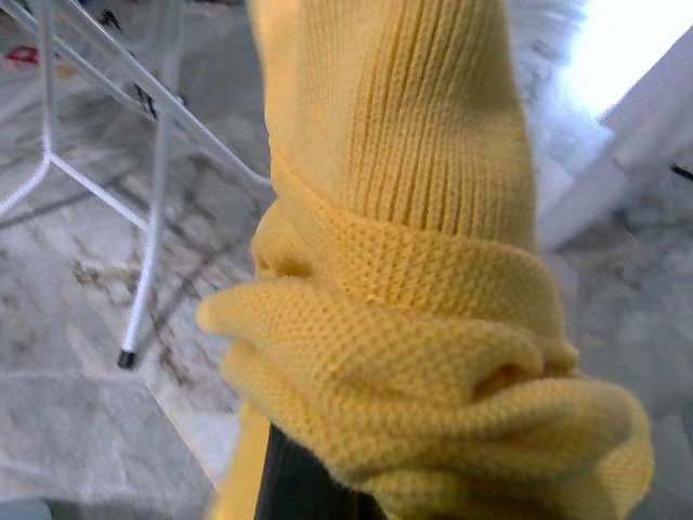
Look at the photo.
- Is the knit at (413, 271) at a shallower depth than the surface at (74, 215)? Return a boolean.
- true
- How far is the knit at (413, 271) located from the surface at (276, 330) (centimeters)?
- They're about 2.1 centimeters apart.
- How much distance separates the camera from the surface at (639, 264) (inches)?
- About 37.7 inches.
